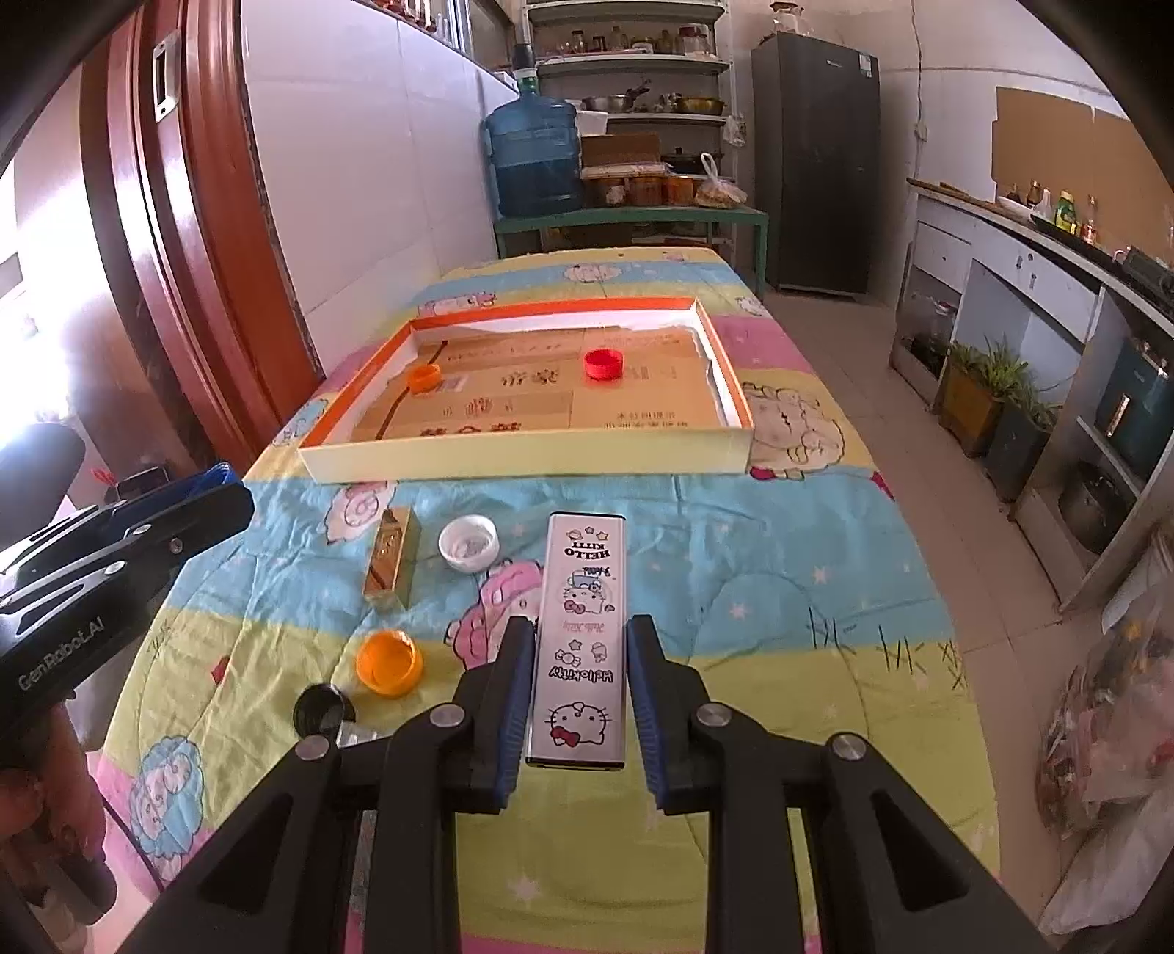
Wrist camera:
Suppose the small orange cap at <424, 376> were placed in the white cap at <470, 541>'s spot. Would it appear smaller in the camera image than it does now?
A: yes
B: no
-> B: no
A puck slides from the gold bar-shaped box at <393, 558> horizontally toward the right border of the image. Will it go over the image's central vertical line?
A: yes
B: no
-> A: yes
Working up from the photo's lower edge, would the white cap at <470, 541> be met later than the red cap at <604, 364>?
A: yes
B: no
-> B: no
